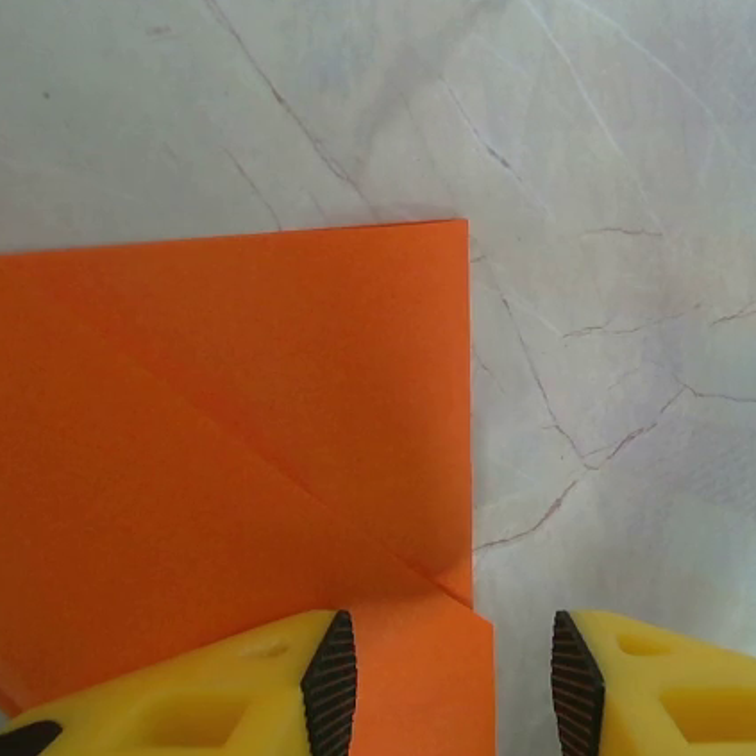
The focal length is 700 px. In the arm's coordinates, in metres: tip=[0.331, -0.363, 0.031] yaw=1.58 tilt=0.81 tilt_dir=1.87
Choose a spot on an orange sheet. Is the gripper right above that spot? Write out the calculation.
Orange sheet: at (208, 449)
Spot straight below the gripper: (397, 613)
Gap right in the picture ≈ -0.026 m
Gap up in the picture ≈ 0.031 m
Picture right, in the arm's axes = (cos(yaw), sin(yaw)) = (cos(1.58), sin(1.58)) = (-0.009, 1.000)
Picture up, in the arm's axes = (-sin(yaw), cos(yaw)) = (-1.000, -0.009)
Move = gap right × picture right + gap up × picture up = -0.026 × (-0.009, 1.000) + 0.031 × (-1.000, -0.009) = (-0.031, -0.026) m
Goal = tip + move = (0.331, -0.363) + (-0.031, -0.026) = (0.300, -0.389) m
Length of the move = √((-0.031)² + (-0.026)²) = 0.040 m
Lined up (within 0.02 m)? 0.040 ≥ 0.02, so no
